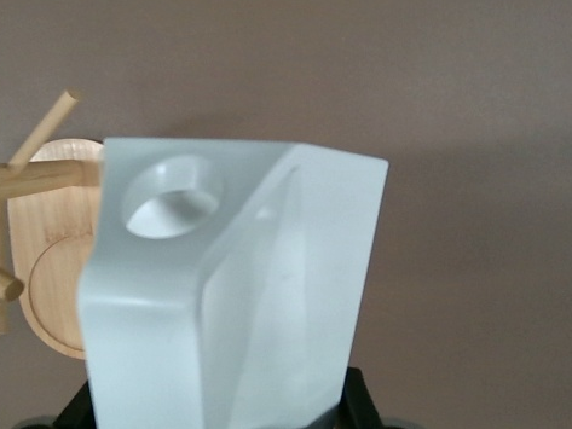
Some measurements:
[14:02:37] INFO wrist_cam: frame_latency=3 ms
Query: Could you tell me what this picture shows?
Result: A large, smooth white angular part with a round hole fills the middle of the view, with a light wooden stand with pegs partly hidden behind it on the left, against a plain brown surface.
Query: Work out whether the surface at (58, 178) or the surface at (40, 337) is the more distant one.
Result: the surface at (40, 337)
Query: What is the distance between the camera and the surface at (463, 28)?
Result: 45.1 cm
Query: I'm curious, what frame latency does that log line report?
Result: The log line reports a frame latency of 3 ms.
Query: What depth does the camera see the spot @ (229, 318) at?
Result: 11.0 cm
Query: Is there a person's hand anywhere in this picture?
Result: No, there's no hand in view.
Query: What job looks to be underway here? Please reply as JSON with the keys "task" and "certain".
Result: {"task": "possibly approaching or working near a wooden stand with pegs", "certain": false}
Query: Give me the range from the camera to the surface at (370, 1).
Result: 44.1 cm
